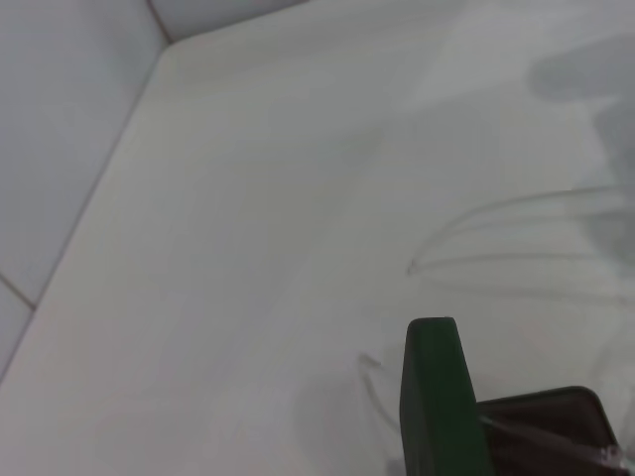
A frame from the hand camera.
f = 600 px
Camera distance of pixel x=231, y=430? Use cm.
about 35.1 centimetres

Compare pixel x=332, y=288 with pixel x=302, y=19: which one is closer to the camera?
pixel x=332, y=288

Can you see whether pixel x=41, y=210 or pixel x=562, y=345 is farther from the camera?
pixel x=41, y=210

